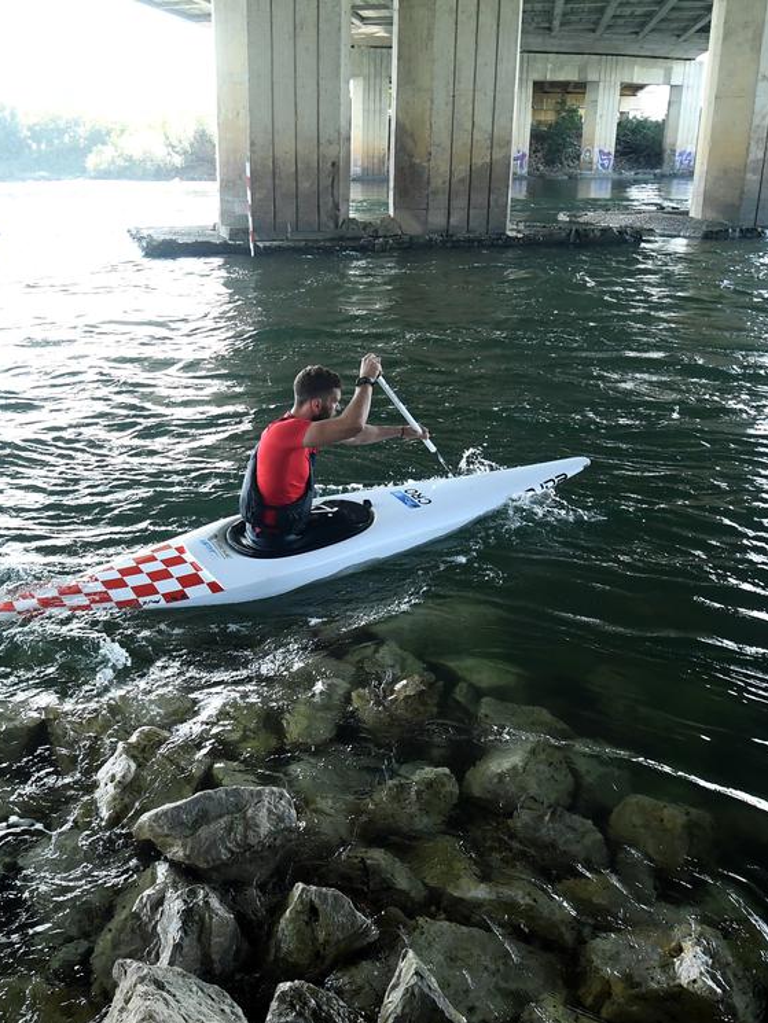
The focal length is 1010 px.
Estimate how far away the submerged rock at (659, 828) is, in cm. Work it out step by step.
Endpoints: (609, 814), (710, 850)
Real span ≈ 39.0 cm
Span in pixels = sqrt((710 - 609)^2 + (850 - 814)^2) = 107 px
Depth = focal length * real span / span in pixels = 1010 * 39.0 / 107 = 368.1 cm
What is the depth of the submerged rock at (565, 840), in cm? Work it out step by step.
Endpoints: (511, 830), (607, 847)
Real span ≈ 34.8 cm
Span in pixels = sqrt((607 - 511)^2 + (847 - 830)^2) = 97 px
Depth = focal length * real span / span in pixels = 1010 * 34.8 / 97 = 362.4 cm
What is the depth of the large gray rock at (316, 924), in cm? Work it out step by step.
Endpoints: (273, 931), (379, 931)
Real span ≈ 30.6 cm
Span in pixels = 379 - 273 = 106 px
Depth = focal length * real span / span in pixels = 1010 * 30.6 / 106 = 291.6 cm
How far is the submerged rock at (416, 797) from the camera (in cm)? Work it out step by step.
Endpoints: (366, 802), (458, 802)
Real span ≈ 34.1 cm
Span in pixels = 458 - 366 = 92 px
Depth = focal length * real span / span in pixels = 1010 * 34.1 / 92 = 374.4 cm
